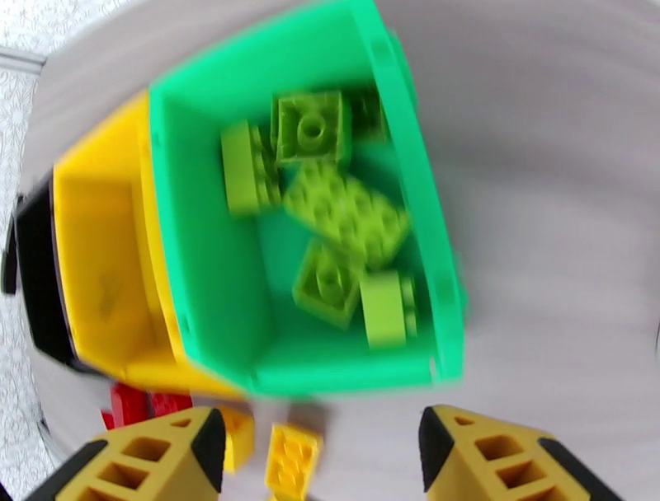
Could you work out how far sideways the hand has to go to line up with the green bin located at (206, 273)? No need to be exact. 6 centimetres to the left
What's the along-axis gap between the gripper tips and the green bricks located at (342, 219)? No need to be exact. 11 centimetres
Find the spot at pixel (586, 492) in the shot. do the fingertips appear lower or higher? higher
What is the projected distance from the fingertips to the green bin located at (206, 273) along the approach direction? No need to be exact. 8 centimetres
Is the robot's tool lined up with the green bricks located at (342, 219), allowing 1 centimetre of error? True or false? false
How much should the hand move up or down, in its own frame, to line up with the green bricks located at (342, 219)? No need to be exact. 2 centimetres up
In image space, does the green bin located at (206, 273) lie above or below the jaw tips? above
